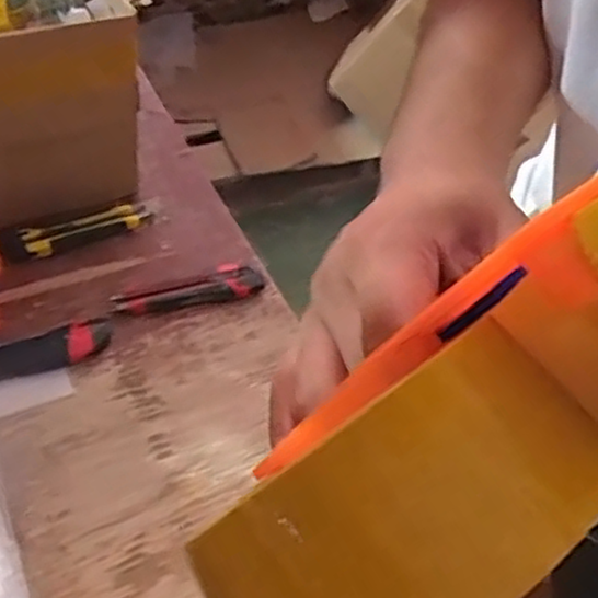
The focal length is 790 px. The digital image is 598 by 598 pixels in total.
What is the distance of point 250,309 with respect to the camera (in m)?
0.800

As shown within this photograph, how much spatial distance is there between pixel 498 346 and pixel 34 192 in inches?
28.27

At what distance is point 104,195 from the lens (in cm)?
87.1

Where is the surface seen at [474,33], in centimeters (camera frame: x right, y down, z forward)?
(8.1, -12.3, 36.5)

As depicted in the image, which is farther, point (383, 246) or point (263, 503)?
point (383, 246)

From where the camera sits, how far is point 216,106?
6.651ft

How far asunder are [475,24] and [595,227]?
0.224 metres

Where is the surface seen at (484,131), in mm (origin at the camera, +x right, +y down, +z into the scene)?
(77, -70, 333)

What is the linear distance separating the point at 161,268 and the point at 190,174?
0.543 feet

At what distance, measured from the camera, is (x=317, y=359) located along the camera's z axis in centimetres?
26.4

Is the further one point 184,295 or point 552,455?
point 184,295

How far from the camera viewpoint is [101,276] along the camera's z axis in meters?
0.808

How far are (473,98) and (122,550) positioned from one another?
1.486 feet

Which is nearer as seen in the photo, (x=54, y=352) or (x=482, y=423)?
(x=482, y=423)

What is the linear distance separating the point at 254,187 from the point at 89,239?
107.4 centimetres

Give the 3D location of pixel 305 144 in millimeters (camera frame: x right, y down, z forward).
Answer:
(15, -383, 1944)

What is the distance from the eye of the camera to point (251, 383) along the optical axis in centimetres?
74.2

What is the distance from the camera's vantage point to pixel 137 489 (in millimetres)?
661

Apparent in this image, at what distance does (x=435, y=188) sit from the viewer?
0.911 ft

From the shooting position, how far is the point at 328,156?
76.15 inches

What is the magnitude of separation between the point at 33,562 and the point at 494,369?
0.524 meters

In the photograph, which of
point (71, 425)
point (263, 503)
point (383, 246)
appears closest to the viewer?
point (263, 503)

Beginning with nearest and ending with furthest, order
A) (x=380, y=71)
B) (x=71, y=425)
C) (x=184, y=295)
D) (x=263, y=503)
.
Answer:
1. (x=263, y=503)
2. (x=71, y=425)
3. (x=184, y=295)
4. (x=380, y=71)
